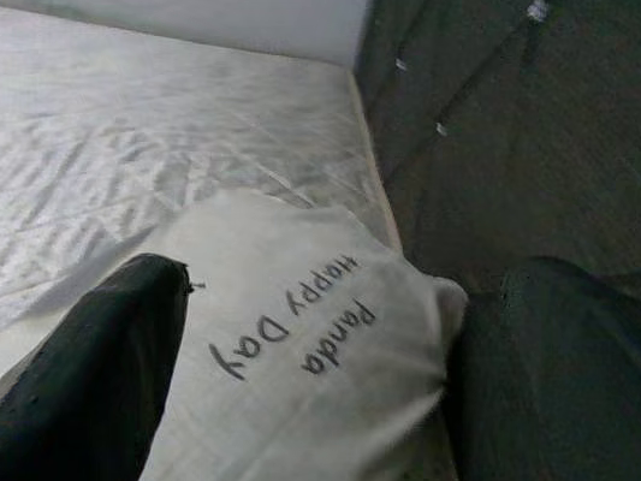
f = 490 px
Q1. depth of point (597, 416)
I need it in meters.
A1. Its depth is about 0.074 meters.

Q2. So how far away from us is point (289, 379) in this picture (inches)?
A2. 12.5 inches from the camera.

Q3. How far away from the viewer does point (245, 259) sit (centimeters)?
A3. It's roughly 40.7 centimeters from the lens.

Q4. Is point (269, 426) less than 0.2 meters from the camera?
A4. no

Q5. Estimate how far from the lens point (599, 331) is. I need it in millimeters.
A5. The camera is 73 millimeters from point (599, 331).

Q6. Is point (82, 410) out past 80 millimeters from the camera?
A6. no

